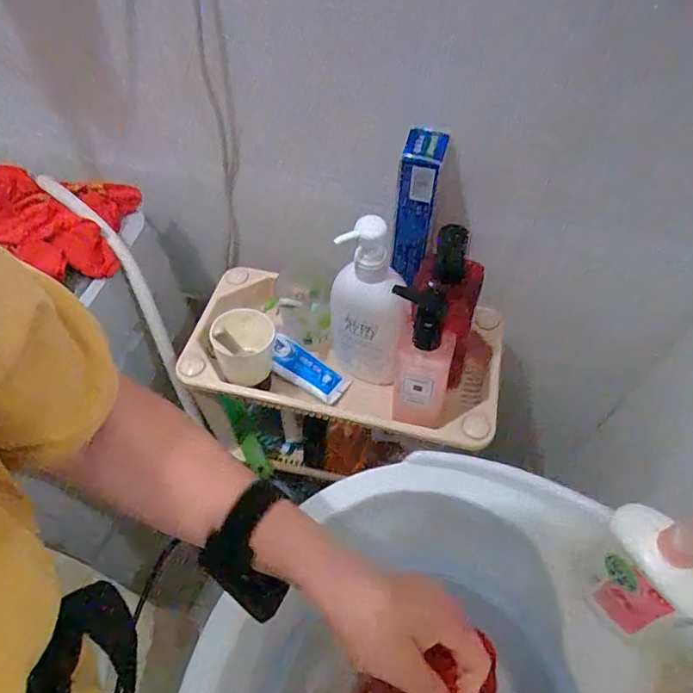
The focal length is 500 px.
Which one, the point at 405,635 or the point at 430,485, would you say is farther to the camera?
the point at 430,485

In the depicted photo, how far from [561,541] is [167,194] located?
67.1 cm

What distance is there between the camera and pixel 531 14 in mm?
209

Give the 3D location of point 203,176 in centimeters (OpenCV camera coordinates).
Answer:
(-19.4, -23.1, 69.0)

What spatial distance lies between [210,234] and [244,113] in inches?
8.43

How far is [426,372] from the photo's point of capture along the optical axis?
51.7 cm

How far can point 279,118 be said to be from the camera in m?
0.575

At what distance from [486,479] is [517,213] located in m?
0.293

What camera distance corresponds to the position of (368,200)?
0.609 meters

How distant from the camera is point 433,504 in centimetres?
56.7

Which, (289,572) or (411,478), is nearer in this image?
(289,572)

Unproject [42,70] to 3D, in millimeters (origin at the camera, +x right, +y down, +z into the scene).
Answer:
(-377, -343, 635)

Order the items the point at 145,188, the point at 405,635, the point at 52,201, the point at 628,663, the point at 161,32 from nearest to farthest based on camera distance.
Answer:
the point at 405,635 < the point at 628,663 < the point at 161,32 < the point at 52,201 < the point at 145,188

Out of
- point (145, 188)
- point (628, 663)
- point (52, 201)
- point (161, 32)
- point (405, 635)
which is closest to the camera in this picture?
point (405, 635)

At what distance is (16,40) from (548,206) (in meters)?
0.651

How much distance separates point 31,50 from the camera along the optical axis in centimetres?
62.1

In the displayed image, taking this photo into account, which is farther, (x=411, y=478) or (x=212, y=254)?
(x=212, y=254)

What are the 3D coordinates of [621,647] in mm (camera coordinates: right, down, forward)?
(258, 283, 467)

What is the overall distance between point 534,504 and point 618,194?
32.0 cm

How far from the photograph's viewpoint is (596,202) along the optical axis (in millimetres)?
479

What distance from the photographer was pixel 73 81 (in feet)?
2.100

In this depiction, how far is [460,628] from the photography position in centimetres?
32.9

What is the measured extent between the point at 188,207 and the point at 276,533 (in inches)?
21.69
